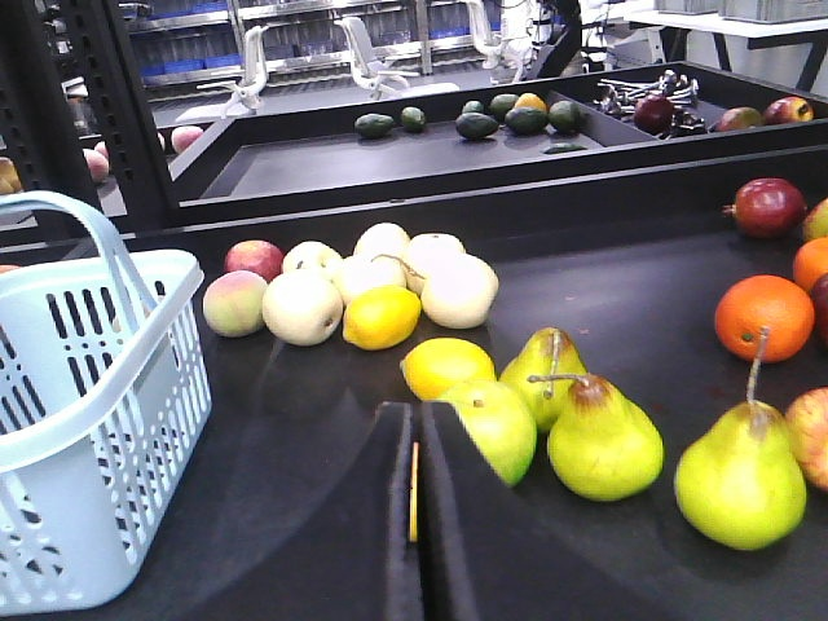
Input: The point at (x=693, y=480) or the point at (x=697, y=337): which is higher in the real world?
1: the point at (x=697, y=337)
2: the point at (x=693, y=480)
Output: 2
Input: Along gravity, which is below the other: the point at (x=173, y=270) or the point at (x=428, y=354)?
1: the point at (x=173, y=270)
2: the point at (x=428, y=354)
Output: 2
